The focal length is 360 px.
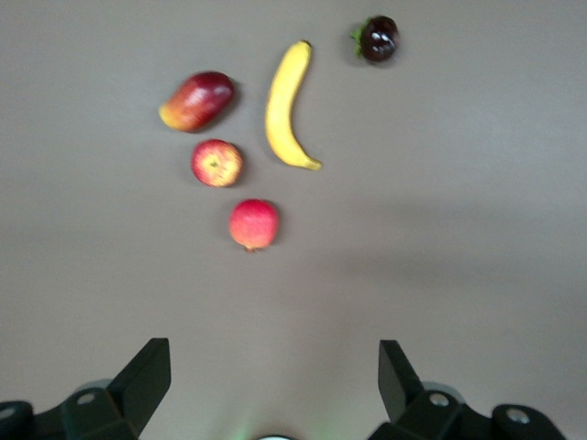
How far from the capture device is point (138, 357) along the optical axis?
0.432 feet

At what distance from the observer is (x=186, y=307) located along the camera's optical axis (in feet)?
2.12

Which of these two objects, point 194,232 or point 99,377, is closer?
point 194,232

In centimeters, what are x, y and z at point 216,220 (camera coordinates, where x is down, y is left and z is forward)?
(-0.6, 13.7, 61.2)

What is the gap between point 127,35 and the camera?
55.7 cm

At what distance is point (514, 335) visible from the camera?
0.63 metres

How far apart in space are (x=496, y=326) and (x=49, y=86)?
864mm

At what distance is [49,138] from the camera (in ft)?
1.95

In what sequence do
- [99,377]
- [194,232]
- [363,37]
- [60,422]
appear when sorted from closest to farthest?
1. [60,422]
2. [363,37]
3. [194,232]
4. [99,377]

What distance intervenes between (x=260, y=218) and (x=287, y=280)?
14.2 cm

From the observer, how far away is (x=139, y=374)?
0.400ft

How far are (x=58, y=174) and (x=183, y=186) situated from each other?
22.0 cm

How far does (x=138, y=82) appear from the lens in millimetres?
571

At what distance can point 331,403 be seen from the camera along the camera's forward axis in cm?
67.2

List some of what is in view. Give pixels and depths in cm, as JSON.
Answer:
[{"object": "yellow banana", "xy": [285, 105], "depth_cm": 53.5}, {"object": "dark plum", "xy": [378, 39], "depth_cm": 49.6}, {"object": "streaked red apple", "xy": [215, 162], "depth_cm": 52.8}, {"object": "red-yellow mango-like fruit", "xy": [195, 100], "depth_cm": 51.9}, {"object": "red pomegranate", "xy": [254, 224], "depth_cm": 54.3}]

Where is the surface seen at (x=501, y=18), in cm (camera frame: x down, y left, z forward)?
(-30.8, -30.7, 52.9)

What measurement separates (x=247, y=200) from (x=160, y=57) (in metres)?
0.27

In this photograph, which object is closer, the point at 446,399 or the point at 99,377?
the point at 446,399
